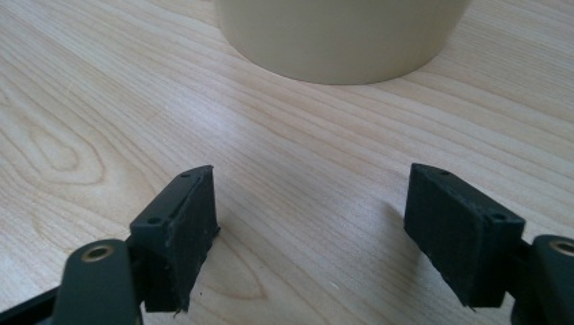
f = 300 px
checking depth order, the point at (175, 197) or the cream canister near (339, 34) nearer the camera?

The point at (175, 197).

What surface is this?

It is a light wood-grain surface, probably a tabletop.

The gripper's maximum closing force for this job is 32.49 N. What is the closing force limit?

32.49 N

How far does the point at (272, 150) lie from the point of view of this shot?

12.1cm.

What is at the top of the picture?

The base of a beige, rounded container

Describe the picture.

Two black gripper fingers are open above a light wood-grain surface, with the lower part of a smooth beige round container in view beyond them.

